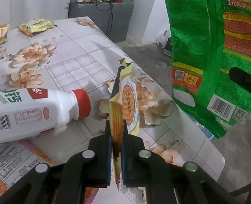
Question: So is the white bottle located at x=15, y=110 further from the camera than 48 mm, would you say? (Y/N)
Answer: Y

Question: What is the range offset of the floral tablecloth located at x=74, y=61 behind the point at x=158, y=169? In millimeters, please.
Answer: 199

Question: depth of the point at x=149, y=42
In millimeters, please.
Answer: 1461

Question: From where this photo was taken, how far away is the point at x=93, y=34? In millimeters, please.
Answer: 361

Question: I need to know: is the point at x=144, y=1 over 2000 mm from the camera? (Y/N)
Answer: N

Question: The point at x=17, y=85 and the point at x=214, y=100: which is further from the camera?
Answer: point at x=17, y=85

